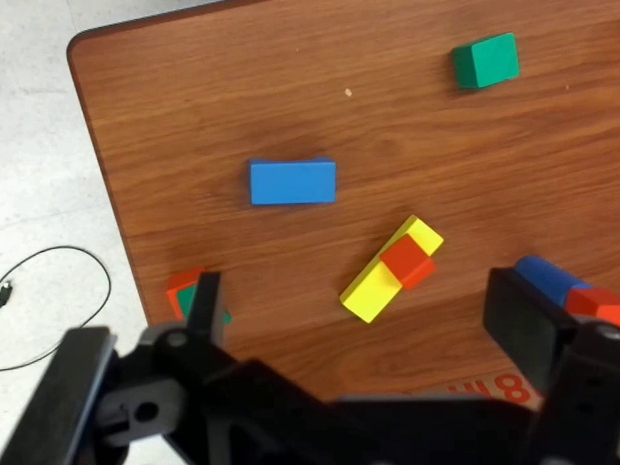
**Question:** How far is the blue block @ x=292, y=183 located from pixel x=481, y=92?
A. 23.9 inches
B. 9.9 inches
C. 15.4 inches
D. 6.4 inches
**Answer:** D. 6.4 inches

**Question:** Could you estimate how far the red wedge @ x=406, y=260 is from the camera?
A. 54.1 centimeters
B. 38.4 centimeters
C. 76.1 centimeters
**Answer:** B. 38.4 centimeters

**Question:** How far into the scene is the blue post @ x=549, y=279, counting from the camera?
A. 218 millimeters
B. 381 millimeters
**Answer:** B. 381 millimeters

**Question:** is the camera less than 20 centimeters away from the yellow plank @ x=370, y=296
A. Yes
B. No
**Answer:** B. No

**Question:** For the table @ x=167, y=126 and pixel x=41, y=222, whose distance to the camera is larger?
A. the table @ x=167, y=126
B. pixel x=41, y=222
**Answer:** B. pixel x=41, y=222

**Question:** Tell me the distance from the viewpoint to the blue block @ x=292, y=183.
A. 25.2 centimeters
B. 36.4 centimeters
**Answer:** B. 36.4 centimeters

